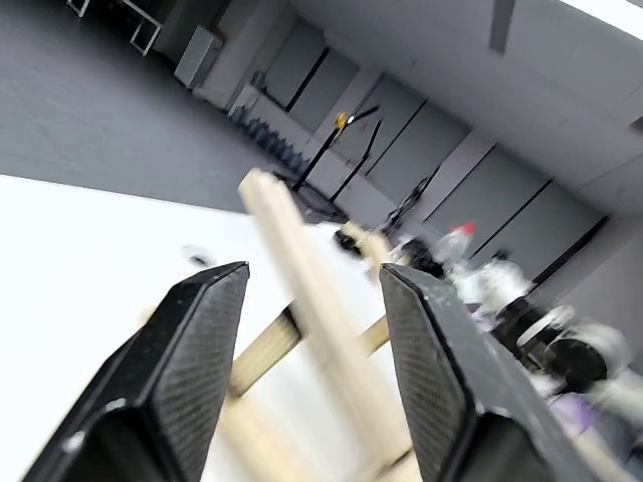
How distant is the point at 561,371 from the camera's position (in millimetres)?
368

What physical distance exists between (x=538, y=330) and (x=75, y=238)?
0.553 metres

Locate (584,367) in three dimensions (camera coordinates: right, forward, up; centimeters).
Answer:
(30.7, 35.4, -12.9)

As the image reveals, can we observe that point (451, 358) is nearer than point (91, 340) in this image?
Yes

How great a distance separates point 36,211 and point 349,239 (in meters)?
0.766

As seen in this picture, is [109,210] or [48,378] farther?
[109,210]

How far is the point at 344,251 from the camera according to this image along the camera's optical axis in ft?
3.152

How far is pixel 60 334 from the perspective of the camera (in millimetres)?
240

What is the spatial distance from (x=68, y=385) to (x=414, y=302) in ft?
0.858

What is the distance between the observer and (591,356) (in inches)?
13.83

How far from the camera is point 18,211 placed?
0.996 feet

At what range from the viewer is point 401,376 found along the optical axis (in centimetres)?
7.6

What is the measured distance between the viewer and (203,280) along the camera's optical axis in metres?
0.076

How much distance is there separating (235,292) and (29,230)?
336mm

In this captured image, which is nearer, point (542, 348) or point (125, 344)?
point (125, 344)

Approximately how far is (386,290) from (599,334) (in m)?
0.428

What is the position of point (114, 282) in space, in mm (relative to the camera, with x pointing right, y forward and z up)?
(-213, 314, -26)

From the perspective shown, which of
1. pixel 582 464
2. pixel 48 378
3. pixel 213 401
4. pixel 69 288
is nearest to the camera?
pixel 582 464

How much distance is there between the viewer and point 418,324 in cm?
6.5

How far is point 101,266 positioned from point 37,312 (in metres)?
0.085

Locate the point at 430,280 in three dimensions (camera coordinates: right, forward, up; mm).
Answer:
(27, 76, -6)

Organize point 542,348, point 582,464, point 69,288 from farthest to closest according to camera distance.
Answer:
point 542,348 > point 69,288 > point 582,464

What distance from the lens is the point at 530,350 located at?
0.385 metres
